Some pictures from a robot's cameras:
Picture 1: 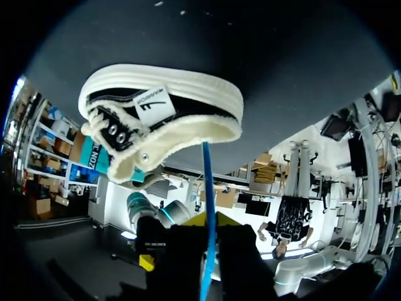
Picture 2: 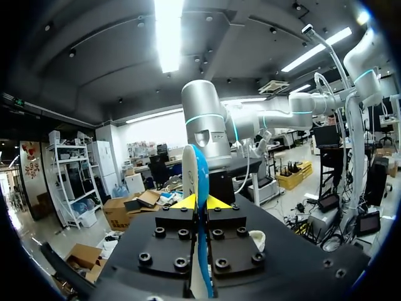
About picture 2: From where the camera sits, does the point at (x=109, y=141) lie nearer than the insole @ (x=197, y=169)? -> No.
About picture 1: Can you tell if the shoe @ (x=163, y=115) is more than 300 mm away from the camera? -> No.
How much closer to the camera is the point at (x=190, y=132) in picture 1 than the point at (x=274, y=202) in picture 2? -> 1514 mm.
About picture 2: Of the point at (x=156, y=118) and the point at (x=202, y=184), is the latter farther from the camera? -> No.
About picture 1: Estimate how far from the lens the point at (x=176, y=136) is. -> 185 mm.
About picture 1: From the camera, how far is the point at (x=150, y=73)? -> 123 mm.
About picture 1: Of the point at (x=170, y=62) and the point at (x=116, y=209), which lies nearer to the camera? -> The point at (x=170, y=62).
